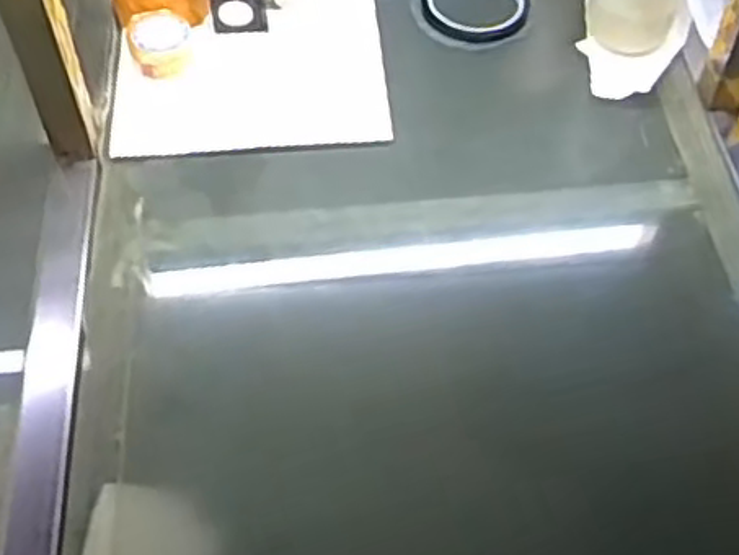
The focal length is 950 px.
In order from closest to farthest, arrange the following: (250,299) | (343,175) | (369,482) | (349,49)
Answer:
(369,482), (250,299), (343,175), (349,49)

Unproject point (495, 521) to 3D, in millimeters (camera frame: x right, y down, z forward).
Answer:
(75, 144, 566)

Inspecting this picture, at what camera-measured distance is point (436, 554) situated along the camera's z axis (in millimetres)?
555

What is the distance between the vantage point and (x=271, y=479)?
1.913ft

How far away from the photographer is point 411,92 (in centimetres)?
78.6

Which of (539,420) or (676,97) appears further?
(676,97)

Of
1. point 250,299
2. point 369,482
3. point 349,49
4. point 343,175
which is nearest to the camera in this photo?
point 369,482

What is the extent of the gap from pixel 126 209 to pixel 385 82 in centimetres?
23.3

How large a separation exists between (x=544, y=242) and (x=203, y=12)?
0.522 m

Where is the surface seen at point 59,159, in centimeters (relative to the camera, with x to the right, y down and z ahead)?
(-23.4, -9.0, 72.2)

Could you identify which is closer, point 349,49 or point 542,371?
point 542,371

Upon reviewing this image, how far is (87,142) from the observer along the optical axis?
2.293 feet

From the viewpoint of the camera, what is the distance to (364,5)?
82.9 cm

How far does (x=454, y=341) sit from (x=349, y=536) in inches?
5.43

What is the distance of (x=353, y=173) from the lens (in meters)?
0.716

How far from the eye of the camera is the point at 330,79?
0.777 meters

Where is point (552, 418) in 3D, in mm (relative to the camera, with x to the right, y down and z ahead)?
(116, 89, 598)

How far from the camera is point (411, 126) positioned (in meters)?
0.765

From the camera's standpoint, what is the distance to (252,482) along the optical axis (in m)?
0.583

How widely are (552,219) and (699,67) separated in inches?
8.77

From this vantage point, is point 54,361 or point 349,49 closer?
point 54,361

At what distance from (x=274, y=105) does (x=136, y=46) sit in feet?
0.396

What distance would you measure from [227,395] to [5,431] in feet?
0.438
